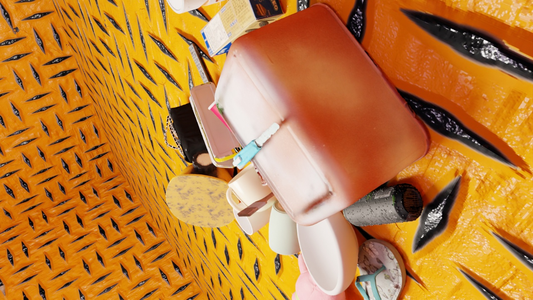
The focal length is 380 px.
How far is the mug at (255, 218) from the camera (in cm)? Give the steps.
Opposite edges: (233, 211), (272, 205)
True size ≈ 9.9 cm
Size in pixels = √((272 − 233)² + (211 − 205)²) = 39 px
Distance = focal length × true size ÷ size in pixels = 380 × 9.9 ÷ 39 = 96.5 cm
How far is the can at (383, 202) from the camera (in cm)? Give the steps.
Opposite edges: (343, 210), (422, 200)
True size ≈ 12.1 cm
Size in pixels = √((422 − 343)² + (210 − 200)²) = 80 px
Distance = focal length × true size ÷ size in pixels = 380 × 12.1 ÷ 80 = 57.5 cm
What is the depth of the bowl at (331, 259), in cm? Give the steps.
Opposite edges: (321, 221), (343, 291)
True size ≈ 13.7 cm
Size in pixels = √((343 − 321)² + (291 − 221)²) = 73 px
Distance = focal length × true size ÷ size in pixels = 380 × 13.7 ÷ 73 = 71.3 cm
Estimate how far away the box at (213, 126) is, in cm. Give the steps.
Opposite edges: (199, 84), (231, 168)
True size ≈ 19.6 cm
Size in pixels = √((231 − 199)² + (168 − 84)²) = 90 px
Distance = focal length × true size ÷ size in pixels = 380 × 19.6 ÷ 90 = 82.8 cm
